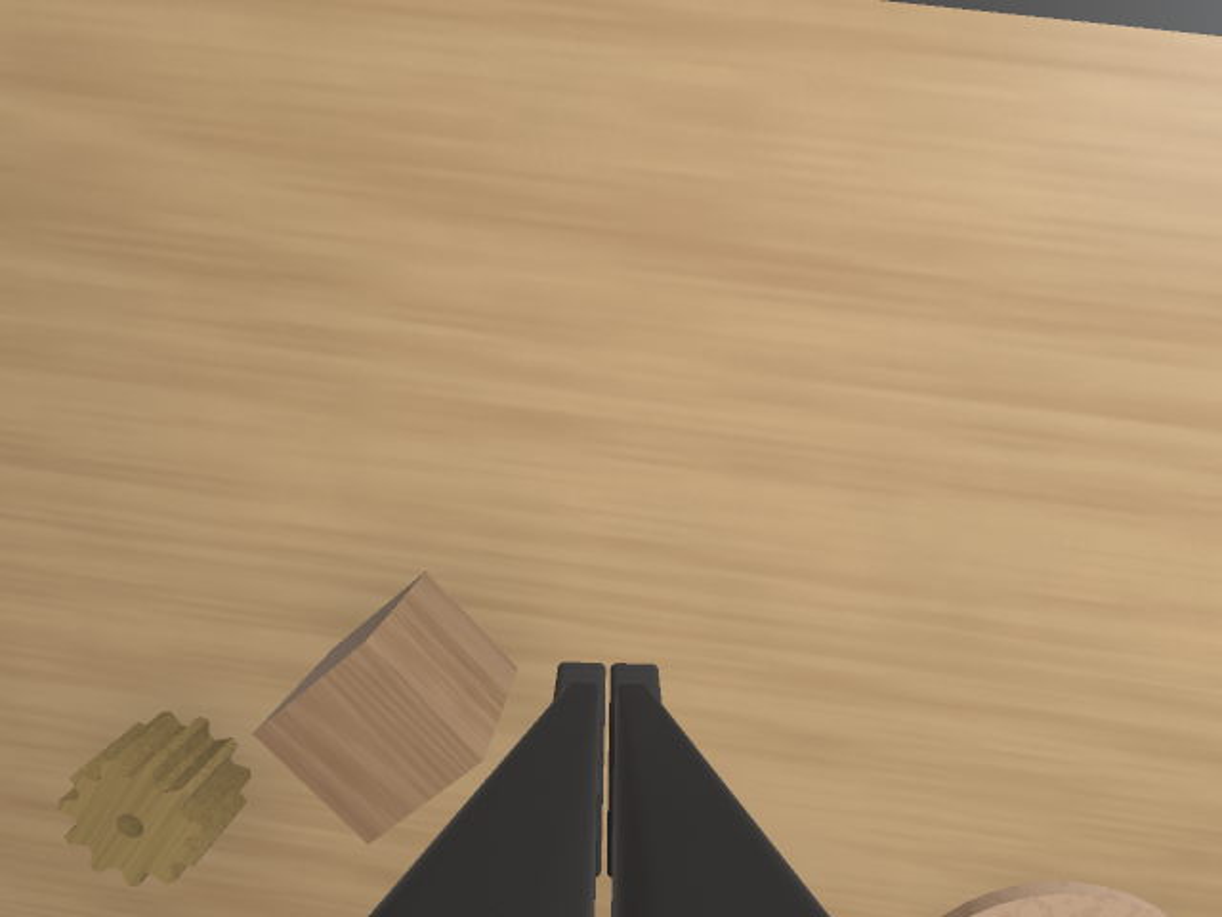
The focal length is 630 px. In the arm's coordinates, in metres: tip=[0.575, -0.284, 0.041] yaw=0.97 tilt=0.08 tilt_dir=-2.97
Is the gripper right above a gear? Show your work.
Gear: pixel (155, 799)
Going straight down, the gripper lands at: (623, 559)
Offset right in the picture ≈ -0.120 m
Offset up in the picture ≈ -0.064 m
Picture right, in the arm's axes = (cos(yaw), sin(yaw)) = (cos(0.97), sin(0.97)) = (0.565, 0.825)
Picture up, in the arm's axes = (-sin(yaw), cos(yaw)) = (-0.825, 0.565)
Move = offset right × picture right + offset up × picture up = -0.120 × (0.565, 0.825) + (-0.064) × (-0.825, 0.565) = (-0.015, -0.135) m
Target = tip + move = (0.575, -0.284) + (-0.015, -0.135) = (0.560, -0.419) m
Distance to move = √((-0.015)² + (-0.135)²) = 0.136 m
Lined up (within 0.02 m)? 0.136 ≥ 0.02, so no
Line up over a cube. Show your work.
Cube: pixel (394, 709)
Going straight down, the gripper lands at: (623, 559)
Offset right in the picture ≈ -0.047 m
Offset up in the picture ≈ -0.021 m
Picture right, in the arm's axes = (cos(yaw), sin(yaw)) = (cos(0.97), sin(0.97)) = (0.565, 0.825)
Picture up, in the arm's axes = (-sin(yaw), cos(yaw)) = (-0.825, 0.565)
Move = offset right × picture right + offset up × picture up = -0.047 × (0.565, 0.825) + (-0.021) × (-0.825, 0.565) = (-0.009, -0.051) m
Target = tip + move = (0.575, -0.284) + (-0.009, -0.051) = (0.566, -0.335) m
Distance to move = √((-0.009)² + (-0.051)²) = 0.052 m
Lined up before moving (within 0.02 m)? 0.052 ≥ 0.02, so no
